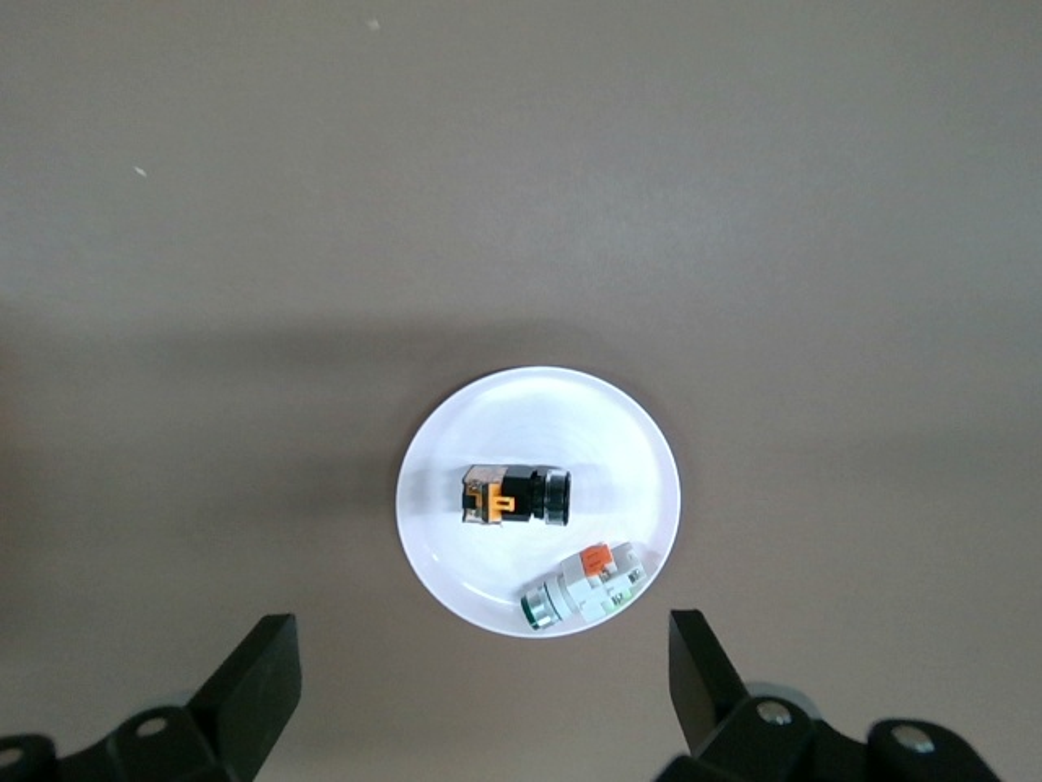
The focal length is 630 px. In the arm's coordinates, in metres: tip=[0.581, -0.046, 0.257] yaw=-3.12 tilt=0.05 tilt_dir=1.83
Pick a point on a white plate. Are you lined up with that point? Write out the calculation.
White plate: at (489, 421)
Going straight down, the gripper lands at: (499, 422)
Gap right in the picture ≈ -0.007 m
Gap up in the picture ≈ 0.001 m
Picture right, in the arm's axes = (cos(yaw), sin(yaw)) = (cos(-3.12), sin(-3.12)) = (-1.000, -0.022)
Picture up, in the arm's axes = (-sin(yaw), cos(yaw)) = (0.022, -1.000)
Move = gap right × picture right + gap up × picture up = -0.007 × (-1.000, -0.022) + 0.001 × (0.022, -1.000) = (0.007, -0.001) m
Target = tip + move = (0.581, -0.046) + (0.007, -0.001) = (0.588, -0.047) m
Length of the move = √(0.007² + (-0.001)²) = 0.007 m
Lined up (within 0.02 m)? 0.007 < 0.02, so yes
